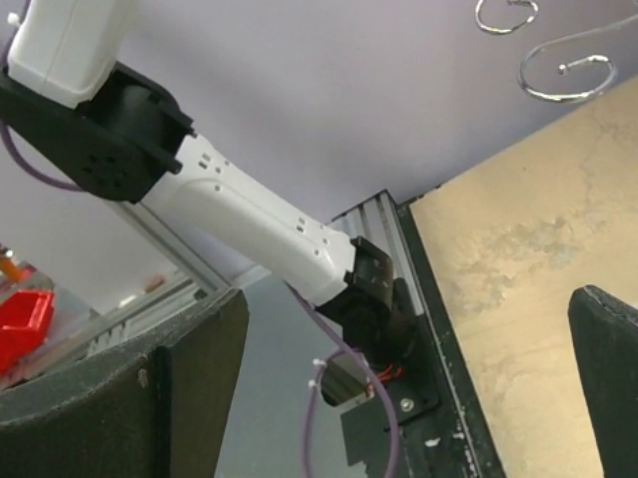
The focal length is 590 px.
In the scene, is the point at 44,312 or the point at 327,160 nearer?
the point at 327,160

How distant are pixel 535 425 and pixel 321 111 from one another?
49.3 cm

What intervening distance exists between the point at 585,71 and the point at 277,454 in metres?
0.647

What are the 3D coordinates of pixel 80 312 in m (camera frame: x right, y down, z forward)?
(-0.466, 0.146, 1.257)

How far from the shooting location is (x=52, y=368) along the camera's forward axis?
1.202 meters

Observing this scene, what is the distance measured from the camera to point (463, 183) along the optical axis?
81.5 centimetres

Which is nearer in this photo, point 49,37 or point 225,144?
point 49,37

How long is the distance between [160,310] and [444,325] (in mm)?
570

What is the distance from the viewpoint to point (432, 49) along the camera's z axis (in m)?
0.762

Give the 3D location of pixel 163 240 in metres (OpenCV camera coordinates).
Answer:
(-0.219, 0.002, 0.893)

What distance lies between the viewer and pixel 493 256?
0.693 meters

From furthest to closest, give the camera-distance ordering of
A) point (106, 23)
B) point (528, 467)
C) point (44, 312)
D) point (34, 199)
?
point (44, 312)
point (34, 199)
point (528, 467)
point (106, 23)

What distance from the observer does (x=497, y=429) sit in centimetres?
54.4

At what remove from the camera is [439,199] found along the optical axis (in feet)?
2.704

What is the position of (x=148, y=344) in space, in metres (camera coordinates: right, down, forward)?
(-0.029, 0.018, 0.108)

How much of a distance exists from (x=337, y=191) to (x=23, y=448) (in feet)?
2.743

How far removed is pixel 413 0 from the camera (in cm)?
72.4

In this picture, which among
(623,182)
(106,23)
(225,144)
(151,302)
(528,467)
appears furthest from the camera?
(151,302)

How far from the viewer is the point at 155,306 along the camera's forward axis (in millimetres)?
1077

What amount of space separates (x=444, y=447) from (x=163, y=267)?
0.667 metres

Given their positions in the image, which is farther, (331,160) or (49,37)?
(331,160)

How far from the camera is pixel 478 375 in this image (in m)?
0.596

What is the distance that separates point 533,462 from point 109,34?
0.479 m
